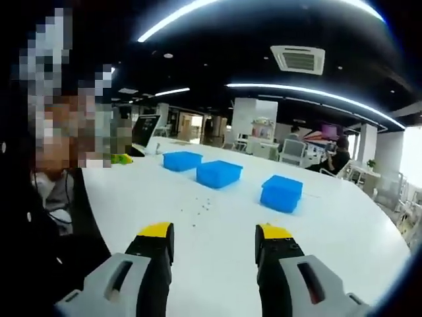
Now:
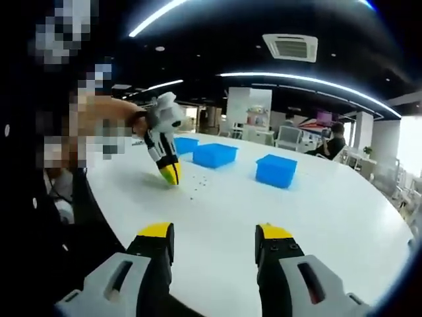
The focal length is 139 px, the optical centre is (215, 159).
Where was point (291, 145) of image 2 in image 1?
[295, 159]
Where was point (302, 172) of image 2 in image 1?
[307, 194]
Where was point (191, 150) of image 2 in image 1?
[195, 165]
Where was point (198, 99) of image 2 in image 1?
[203, 108]
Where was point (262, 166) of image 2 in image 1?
[268, 189]
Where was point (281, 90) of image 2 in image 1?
[287, 102]
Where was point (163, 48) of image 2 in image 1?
[171, 55]
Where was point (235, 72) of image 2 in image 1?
[242, 83]
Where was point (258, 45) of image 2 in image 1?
[266, 56]
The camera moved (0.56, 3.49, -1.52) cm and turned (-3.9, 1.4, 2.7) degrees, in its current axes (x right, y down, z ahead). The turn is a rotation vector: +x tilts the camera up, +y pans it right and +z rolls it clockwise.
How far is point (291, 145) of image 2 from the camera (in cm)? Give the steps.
Match in image 1: (295, 159)
Lens distortion: too large to triangulate
Estimated depth ≈ 248.9 cm
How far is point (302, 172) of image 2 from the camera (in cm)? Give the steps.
Match in image 1: (307, 194)
Lens distortion: too large to triangulate
Estimated depth ≈ 50.9 cm
